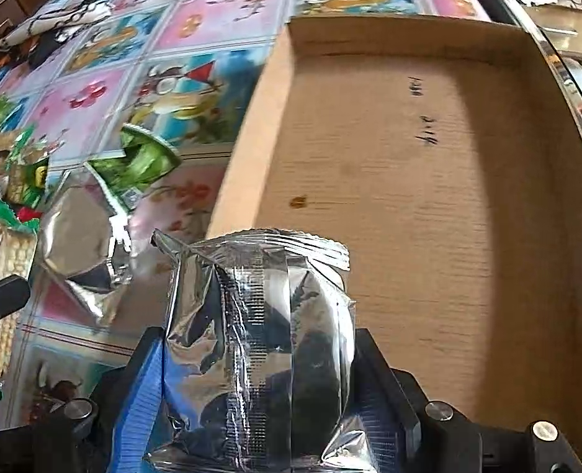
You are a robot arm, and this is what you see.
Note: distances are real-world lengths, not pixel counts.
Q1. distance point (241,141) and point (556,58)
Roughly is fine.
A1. 332 mm

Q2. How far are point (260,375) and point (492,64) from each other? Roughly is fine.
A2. 302 mm

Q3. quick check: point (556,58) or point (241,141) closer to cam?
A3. Point (241,141)

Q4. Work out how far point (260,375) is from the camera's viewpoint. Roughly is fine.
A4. 99 mm

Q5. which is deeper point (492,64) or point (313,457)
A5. Point (492,64)

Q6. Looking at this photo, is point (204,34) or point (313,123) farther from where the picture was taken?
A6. Point (204,34)

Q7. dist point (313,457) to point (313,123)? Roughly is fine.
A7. 219 mm

